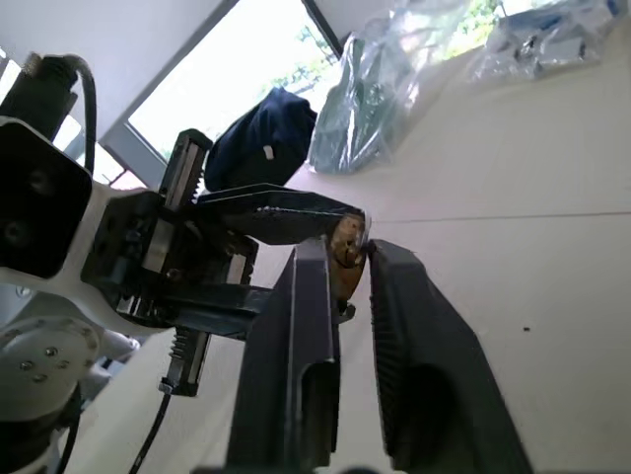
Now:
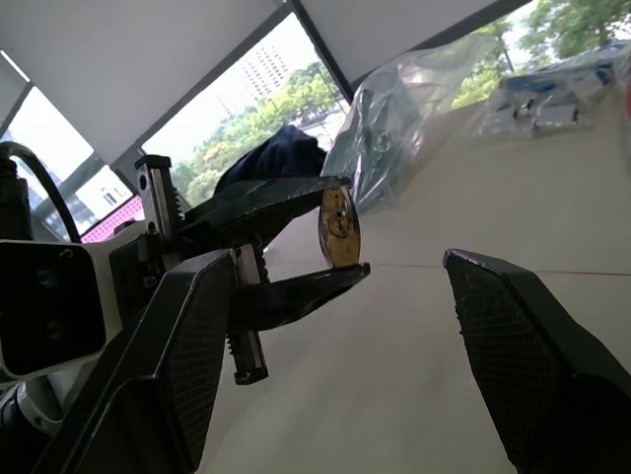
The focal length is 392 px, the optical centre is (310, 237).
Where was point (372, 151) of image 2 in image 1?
[365, 105]
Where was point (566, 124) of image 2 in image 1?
[571, 61]
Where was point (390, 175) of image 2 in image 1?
[385, 129]
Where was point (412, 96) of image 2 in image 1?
[406, 44]
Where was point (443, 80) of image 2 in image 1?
[438, 23]
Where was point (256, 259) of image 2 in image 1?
moved
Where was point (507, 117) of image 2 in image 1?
[507, 57]
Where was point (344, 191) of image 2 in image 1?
moved
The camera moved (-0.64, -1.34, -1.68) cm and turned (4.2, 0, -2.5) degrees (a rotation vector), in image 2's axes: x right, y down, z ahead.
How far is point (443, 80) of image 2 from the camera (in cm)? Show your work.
In image 1: (438, 23)
Lens distortion: small
With the camera's turn undone = (438, 23) rotated by (-4.2, 0, 2.5) degrees = (442, 64)
Disparity in y = 64 - 80 = -16 px
Pixels from centre = 64 - 237 = -173 px
Depth = (focal length * move down - pixels from centre * move ahead) / disparity = (392 * (-1.34) - (-173) * (-1.68)) / (-16) = (-525.28 - 290.64) / (-16) = -815.92 / (-16) = 51.0 cm
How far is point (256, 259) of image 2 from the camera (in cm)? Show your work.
In image 1: it moved, so can't triangulate
Depth ≈ 15.9 cm
